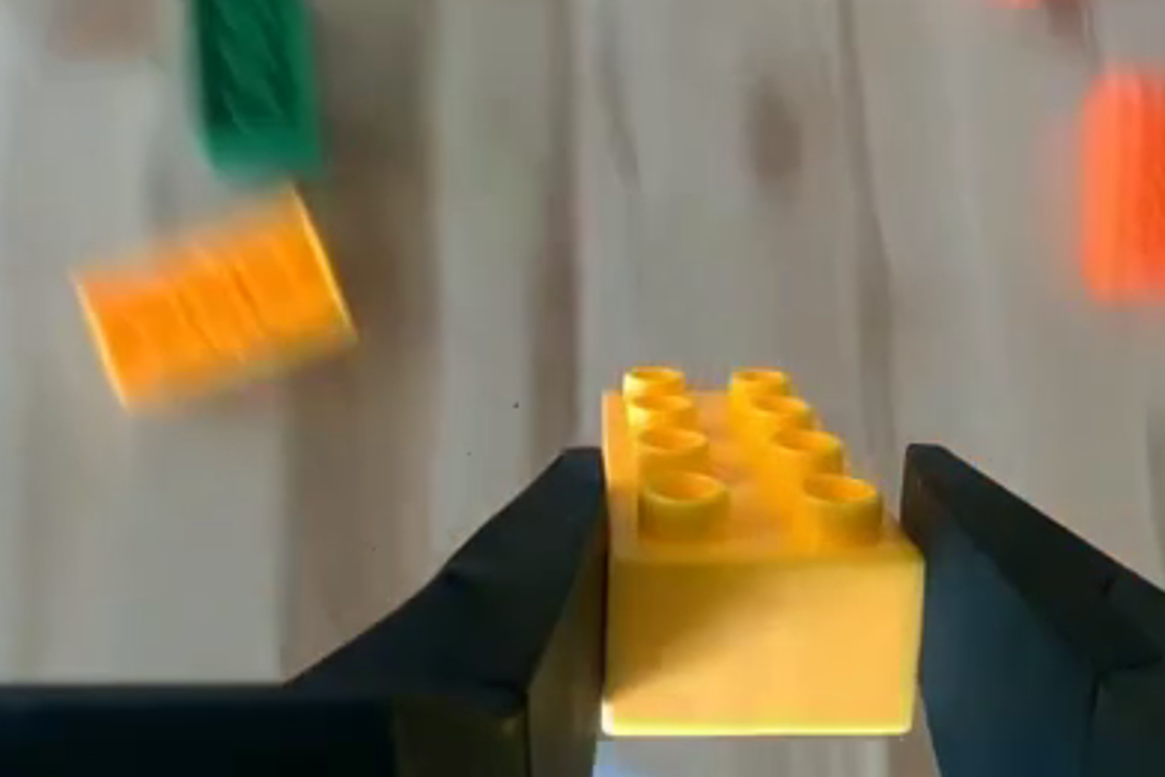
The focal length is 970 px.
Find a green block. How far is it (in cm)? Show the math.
Position in the image: (254, 69)
Opposite edges: (191, 67), (310, 56)
Size in pixels = √((310 − 191)² + (67 − 56)²) = 120 px
Real size ≈ 3.4 cm
Distance = focal length × real size ÷ size in pixels = 970 × 3.4 ÷ 120 = 27.5 cm
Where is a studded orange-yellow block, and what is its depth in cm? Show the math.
Position in the image: (216, 311)
Opposite edges: (99, 353), (327, 265)
Size in pixels = √((327 − 99)² + (353 − 265)²) = 244 px
Real size ≈ 6.6 cm
Distance = focal length × real size ÷ size in pixels = 970 × 6.6 ÷ 244 = 26.2 cm
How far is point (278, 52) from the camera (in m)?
0.285
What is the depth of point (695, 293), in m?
0.308
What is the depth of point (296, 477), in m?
0.286
